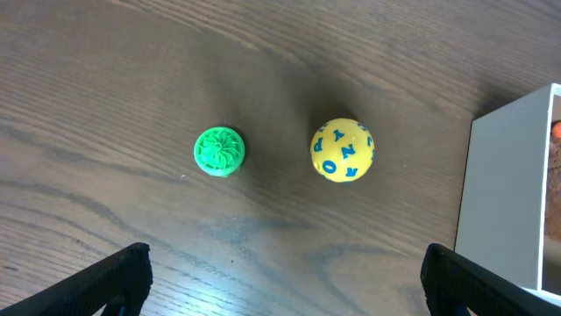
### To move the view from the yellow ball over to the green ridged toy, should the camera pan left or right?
left

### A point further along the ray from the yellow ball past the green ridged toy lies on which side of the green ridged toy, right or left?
left

